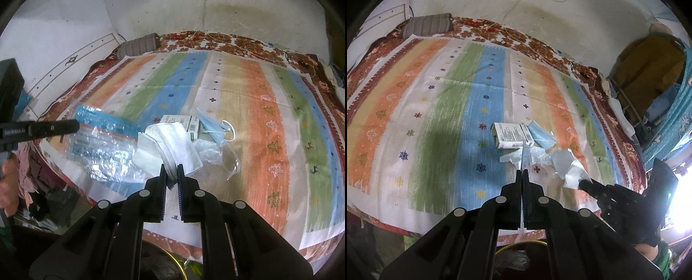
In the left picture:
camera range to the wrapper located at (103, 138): 16.3 cm
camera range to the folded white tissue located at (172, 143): 13.4 cm
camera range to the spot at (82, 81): 76.0 cm
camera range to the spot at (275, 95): 36.1 cm
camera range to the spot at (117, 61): 87.0 cm
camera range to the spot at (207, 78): 47.5 cm
